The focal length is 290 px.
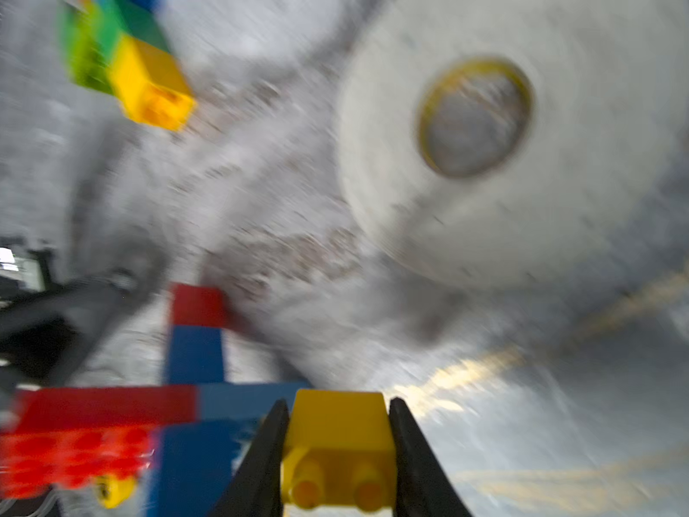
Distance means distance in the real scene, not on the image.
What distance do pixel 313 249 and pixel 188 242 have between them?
12.2cm

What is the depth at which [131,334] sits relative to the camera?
295 mm

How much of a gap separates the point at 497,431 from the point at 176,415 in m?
0.145

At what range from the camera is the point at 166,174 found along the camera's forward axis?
23.2 cm

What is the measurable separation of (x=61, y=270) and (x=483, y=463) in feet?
1.633

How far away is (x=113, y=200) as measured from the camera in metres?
0.281

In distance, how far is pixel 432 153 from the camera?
0.124 meters

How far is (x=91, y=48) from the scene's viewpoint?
0.210 metres

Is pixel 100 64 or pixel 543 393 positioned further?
pixel 100 64

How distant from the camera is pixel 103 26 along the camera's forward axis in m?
0.191

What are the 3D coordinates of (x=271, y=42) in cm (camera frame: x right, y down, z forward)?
(-4.2, -11.7, 16.5)

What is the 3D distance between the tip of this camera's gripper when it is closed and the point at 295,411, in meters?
0.015

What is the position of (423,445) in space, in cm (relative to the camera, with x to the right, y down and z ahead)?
(2.0, 4.4, 7.4)

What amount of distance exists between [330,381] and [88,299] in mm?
161

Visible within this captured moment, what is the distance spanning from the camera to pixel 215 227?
0.210m

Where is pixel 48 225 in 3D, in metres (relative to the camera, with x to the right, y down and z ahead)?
(-0.394, -0.040, 0.376)

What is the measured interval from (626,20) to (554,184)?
4.7 centimetres

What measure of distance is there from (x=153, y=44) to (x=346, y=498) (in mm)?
265

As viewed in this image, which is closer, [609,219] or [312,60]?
[609,219]

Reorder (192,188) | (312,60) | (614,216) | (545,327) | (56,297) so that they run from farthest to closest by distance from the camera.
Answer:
(192,188), (56,297), (312,60), (545,327), (614,216)

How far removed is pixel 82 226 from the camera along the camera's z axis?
0.323 metres

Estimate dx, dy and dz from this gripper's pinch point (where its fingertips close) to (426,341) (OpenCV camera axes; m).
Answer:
(0.041, -0.011, 0.047)

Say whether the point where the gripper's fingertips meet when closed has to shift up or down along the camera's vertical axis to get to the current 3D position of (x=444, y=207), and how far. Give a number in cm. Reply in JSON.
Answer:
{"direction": "up", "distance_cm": 6.9}

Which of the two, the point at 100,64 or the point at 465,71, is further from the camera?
the point at 100,64

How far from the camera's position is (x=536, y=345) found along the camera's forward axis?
12.1 centimetres

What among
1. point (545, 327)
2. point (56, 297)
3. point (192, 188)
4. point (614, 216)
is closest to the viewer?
point (614, 216)

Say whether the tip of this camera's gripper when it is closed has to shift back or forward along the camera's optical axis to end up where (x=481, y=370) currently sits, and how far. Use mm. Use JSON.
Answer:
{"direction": "forward", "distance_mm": 36}
